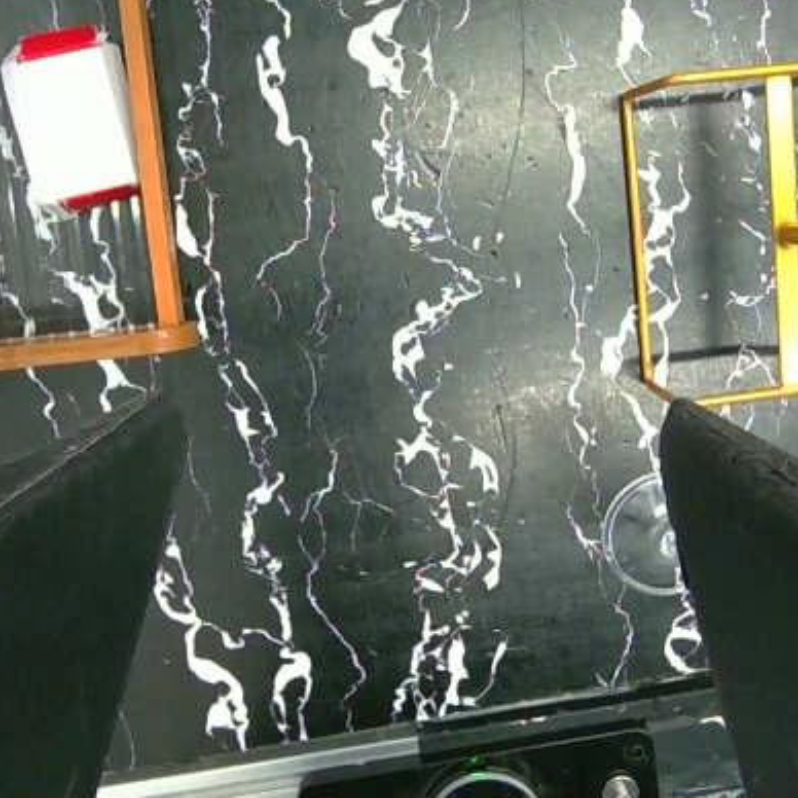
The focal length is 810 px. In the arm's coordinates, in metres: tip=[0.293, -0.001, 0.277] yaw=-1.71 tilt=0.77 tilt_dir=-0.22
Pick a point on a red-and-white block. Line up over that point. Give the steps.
Red-and-white block: at (64, 77)
Going straight down, the gripper lands at: (387, 291)
Offset right in the picture ≈ -0.148 m
Offset up in the picture ≈ 0.102 m
Picture right, in the arm's axes = (cos(yaw), sin(yaw)) = (cos(-1.71), sin(-1.71)) = (-0.139, -0.990)
Picture up, in the arm's axes = (-sin(yaw), cos(yaw)) = (0.990, -0.139)
Move = offset right × picture right + offset up × picture up = -0.148 × (-0.139, -0.990) + 0.102 × (0.990, -0.139) = (0.122, 0.132) m
Goal = tip + move = (0.293, -0.001) + (0.122, 0.132) = (0.415, 0.131) m
Length of the move = √(0.122² + 0.132²) = 0.180 m
Lined up before moving (within 0.02 m)? 0.180 ≥ 0.02, so no
